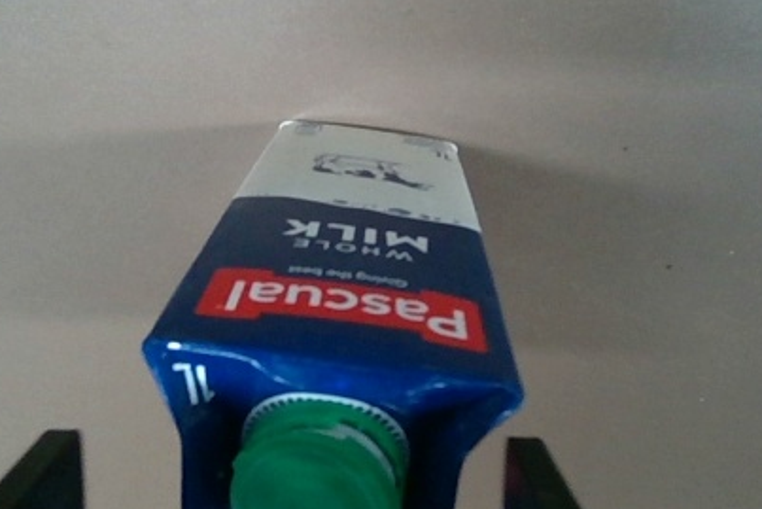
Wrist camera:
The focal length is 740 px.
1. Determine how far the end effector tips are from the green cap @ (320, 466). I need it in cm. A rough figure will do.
about 5 centimeters
